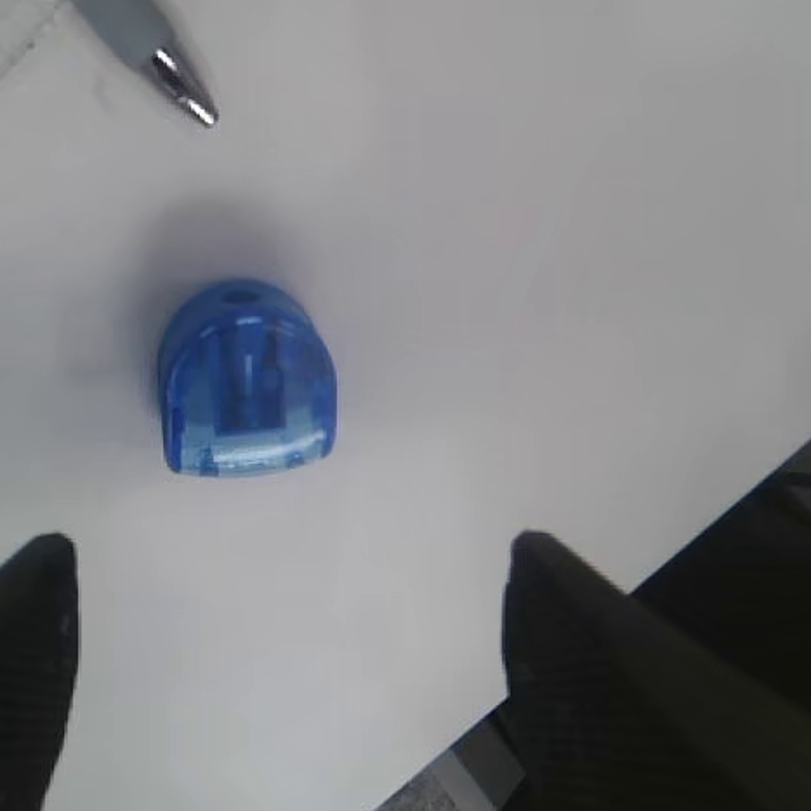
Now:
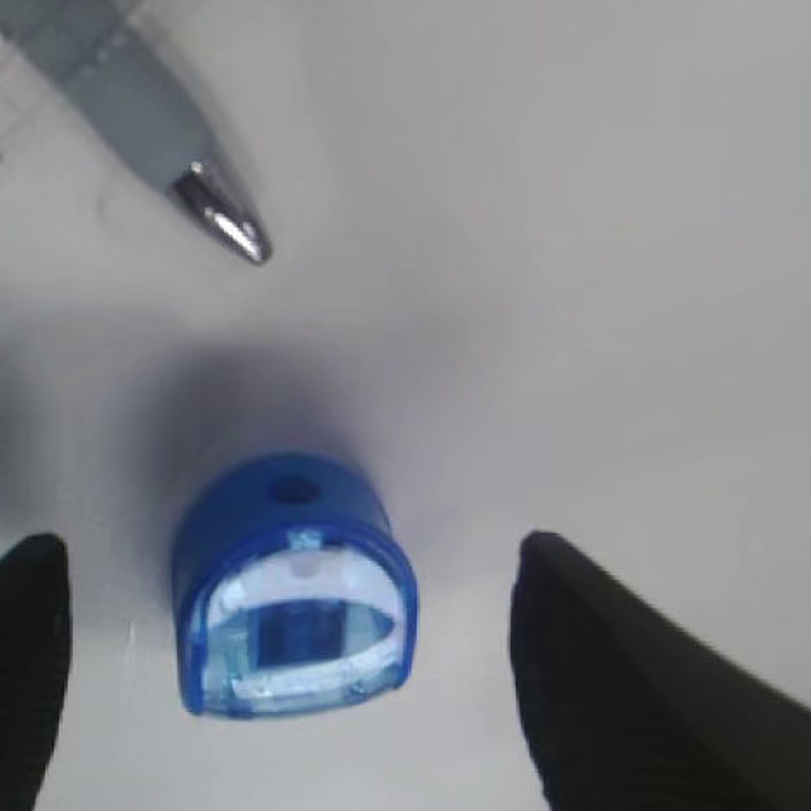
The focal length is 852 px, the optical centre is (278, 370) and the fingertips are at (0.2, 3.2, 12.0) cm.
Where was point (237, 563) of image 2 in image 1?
[198, 343]
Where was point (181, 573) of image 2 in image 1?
[161, 368]
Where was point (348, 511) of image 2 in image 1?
[281, 308]
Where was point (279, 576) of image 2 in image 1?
[231, 357]
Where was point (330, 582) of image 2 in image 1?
[270, 364]
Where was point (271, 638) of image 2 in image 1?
[229, 411]
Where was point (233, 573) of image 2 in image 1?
[197, 352]
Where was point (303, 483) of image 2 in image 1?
[248, 293]
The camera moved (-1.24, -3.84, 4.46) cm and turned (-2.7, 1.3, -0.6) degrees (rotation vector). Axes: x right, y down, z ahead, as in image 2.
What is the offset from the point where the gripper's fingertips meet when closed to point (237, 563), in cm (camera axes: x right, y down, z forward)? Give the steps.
Match in image 1: (198, 343)
Lens distortion: small
Corrected for the turn = (198, 343) rotated by (2.7, -1.3, 0.6) degrees = (179, 302)
Disparity in y = 302 - 563 = -261 px
Pixels from centre = 302 - 370 = -68 px
Depth = (focal length * move down - pixels from centre * move ahead) / disparity = (852 * (-3.84) - (-68) * 4.46) / (-261) = (-3271.68 - (-303.28)) / (-261) = -2968.4 / (-261) = 11.4 cm
Right of the camera = (x - centre x) * depth / focal length = (237 - 278) * 11.4 / 852 = -0.5 cm
Down from the camera = (y - centre y) * depth / focal length = (563 - 370) * 11.4 / 852 = 2.6 cm
Offset = (right, down, depth) - fingertips = (-0.5, 2.6, 11.4) - (0.2, 3.2, 12.0) = (-0.7, -0.6, -0.6) cm
Between the fingers? yes
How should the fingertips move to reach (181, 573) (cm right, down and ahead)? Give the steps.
Match in image 1: (161, 368)
Lens distortion: small
Corrected for the turn = (161, 368) rotated by (2.7, -1.3, 0.6) degrees = (141, 326)
Disparity in y = 326 - 573 = -247 px
Pixels from centre = 326 - 370 = -44 px
Depth = (focal length * move down - pixels from centre * move ahead) / disparity = (852 * (-3.84) - (-44) * 4.46) / (-247) = (-3271.68 - (-196.24)) / (-247) = -3075.44 / (-247) = 12.5 cm
Right of the camera = (x - centre x) * depth / focal length = (181 - 278) * 12.5 / 852 = -1.4 cm
Down from the camera = (y - centre y) * depth / focal length = (573 - 370) * 12.5 / 852 = 3.0 cm
Offset = (right, down, depth) - fingertips = (-1.4, 3.0, 12.5) - (0.2, 3.2, 12.0) = (-1.6, -0.2, 0.5) cm
Between the fingers? yes
